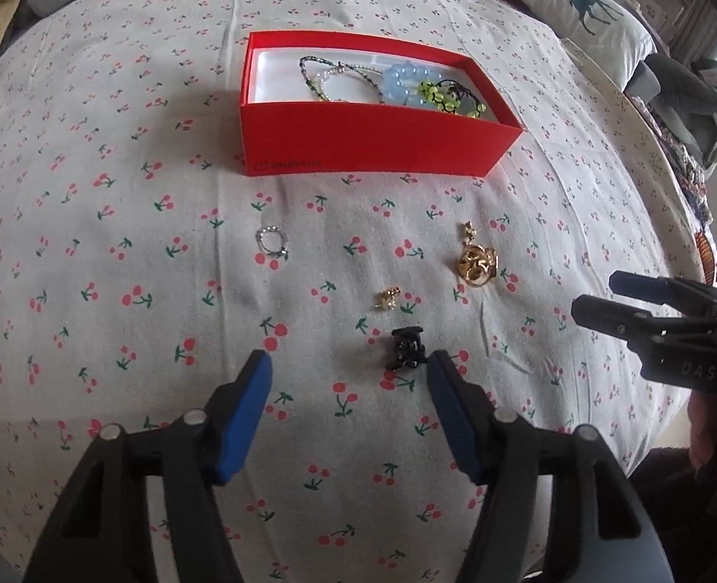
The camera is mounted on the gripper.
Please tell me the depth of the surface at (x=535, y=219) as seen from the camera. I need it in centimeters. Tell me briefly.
Along the camera's viewing axis, the surface at (x=535, y=219) is 21 centimeters out.
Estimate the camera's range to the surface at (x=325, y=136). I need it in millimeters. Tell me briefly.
The camera sees the surface at (x=325, y=136) at a depth of 152 millimeters.
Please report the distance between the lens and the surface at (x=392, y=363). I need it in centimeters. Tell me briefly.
Relative to the camera, the surface at (x=392, y=363) sits at a depth of 15 centimeters.
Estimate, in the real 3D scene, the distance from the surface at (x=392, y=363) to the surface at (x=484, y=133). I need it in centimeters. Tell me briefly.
The surface at (x=392, y=363) and the surface at (x=484, y=133) are 15 centimeters apart.
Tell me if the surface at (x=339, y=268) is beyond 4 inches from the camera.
yes
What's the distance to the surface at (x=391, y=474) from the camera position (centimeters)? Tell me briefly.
Seen from the camera, the surface at (x=391, y=474) lies at a depth of 13 centimeters.
